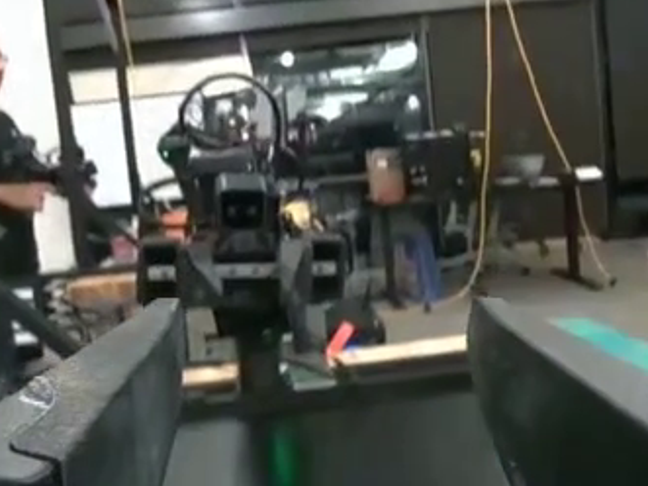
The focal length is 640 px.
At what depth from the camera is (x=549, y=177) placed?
428.8 cm

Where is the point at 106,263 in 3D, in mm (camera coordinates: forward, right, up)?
(1829, -636, -59)

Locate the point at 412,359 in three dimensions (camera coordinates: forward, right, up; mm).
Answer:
(791, 105, -141)

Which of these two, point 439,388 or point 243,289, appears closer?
point 243,289

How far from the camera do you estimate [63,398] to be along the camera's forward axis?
0.067 metres

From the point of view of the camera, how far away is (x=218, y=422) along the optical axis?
70.1cm

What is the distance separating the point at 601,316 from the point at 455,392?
323.8 cm

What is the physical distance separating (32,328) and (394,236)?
10.626ft

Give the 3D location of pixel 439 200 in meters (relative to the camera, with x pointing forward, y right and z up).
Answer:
(3.748, 0.659, 0.247)

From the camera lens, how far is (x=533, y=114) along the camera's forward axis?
185.63 inches

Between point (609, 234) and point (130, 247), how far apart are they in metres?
4.402

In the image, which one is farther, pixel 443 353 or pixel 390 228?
pixel 390 228

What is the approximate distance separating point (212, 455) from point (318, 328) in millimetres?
197

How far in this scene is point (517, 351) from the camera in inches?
3.68

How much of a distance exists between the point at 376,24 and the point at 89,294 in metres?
3.340

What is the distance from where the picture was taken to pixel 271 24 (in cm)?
424.6

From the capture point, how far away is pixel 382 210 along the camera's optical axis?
3.816 metres

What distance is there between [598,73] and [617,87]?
0.214 m

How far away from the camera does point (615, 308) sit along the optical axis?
149.31 inches

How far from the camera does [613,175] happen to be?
5059 millimetres

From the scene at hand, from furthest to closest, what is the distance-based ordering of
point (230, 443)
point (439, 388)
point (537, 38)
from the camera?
point (537, 38), point (439, 388), point (230, 443)

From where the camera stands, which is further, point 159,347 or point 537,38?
point 537,38

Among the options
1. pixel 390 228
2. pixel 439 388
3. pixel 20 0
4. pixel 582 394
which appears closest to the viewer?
pixel 582 394
